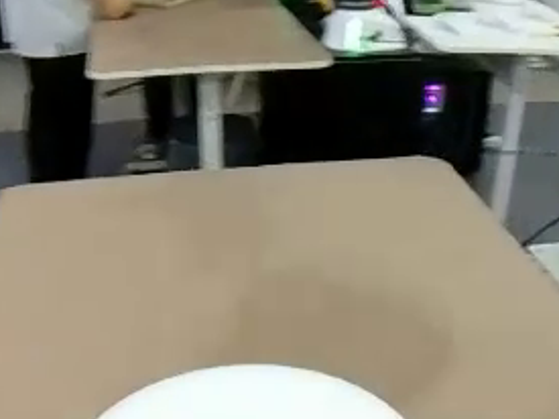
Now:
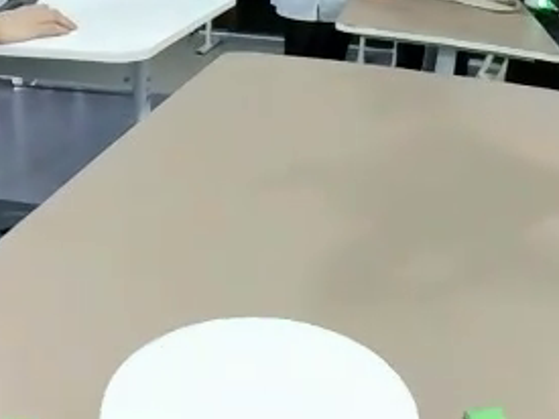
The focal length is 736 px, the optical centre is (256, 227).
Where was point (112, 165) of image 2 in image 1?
out of view
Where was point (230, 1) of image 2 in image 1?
out of view
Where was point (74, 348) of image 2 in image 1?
out of view
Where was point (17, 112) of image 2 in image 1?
out of view
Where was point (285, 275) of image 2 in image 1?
out of view
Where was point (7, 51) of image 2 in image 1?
out of view
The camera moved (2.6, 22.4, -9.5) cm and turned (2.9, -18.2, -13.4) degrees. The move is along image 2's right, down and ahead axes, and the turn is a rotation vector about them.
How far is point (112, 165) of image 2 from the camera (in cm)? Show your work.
Match in image 1: out of view, so can't triangulate
Estimated depth: about 65.4 cm
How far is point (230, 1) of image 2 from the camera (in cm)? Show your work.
Match in image 1: out of view, so can't triangulate
Estimated depth: about 150.2 cm
